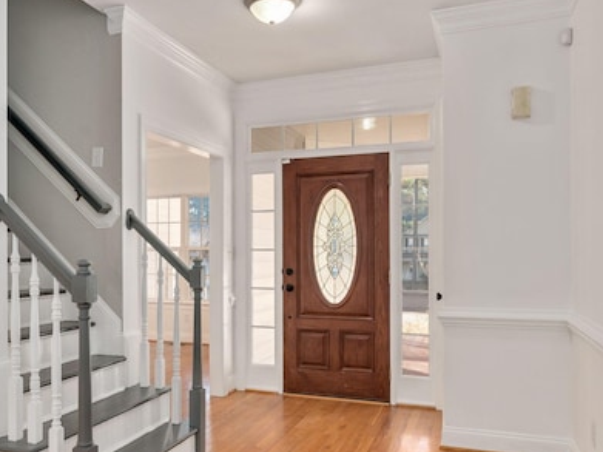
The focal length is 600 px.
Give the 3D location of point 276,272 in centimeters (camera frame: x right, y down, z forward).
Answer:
(-23, 42, 532)

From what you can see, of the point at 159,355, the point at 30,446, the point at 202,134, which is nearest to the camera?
the point at 30,446

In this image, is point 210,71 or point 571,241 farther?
point 210,71

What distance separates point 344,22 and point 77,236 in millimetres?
2267

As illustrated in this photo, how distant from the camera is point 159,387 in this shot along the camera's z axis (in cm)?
344

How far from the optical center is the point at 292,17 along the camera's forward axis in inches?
157

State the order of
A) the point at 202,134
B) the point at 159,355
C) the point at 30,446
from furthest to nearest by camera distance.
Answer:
the point at 202,134 > the point at 159,355 > the point at 30,446

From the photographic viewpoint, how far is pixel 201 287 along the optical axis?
3467 mm

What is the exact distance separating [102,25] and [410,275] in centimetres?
299

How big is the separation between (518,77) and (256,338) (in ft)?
9.68

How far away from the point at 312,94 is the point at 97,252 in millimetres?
2419

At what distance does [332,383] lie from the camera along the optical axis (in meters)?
5.11

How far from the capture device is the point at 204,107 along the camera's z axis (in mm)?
4830

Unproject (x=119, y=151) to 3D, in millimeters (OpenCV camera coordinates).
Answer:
(-1151, -468, 3697)

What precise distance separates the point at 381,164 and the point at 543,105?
4.78ft

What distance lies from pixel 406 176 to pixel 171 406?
271 cm

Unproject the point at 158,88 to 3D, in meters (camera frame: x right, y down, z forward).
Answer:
(-1.01, -0.96, 4.14)

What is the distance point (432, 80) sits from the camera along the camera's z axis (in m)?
4.95

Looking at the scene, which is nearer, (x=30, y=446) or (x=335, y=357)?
(x=30, y=446)

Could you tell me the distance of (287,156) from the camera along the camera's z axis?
5.28 meters

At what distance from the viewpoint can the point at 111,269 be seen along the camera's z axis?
366cm

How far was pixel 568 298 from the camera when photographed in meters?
3.77

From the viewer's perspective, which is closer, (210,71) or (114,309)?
(114,309)
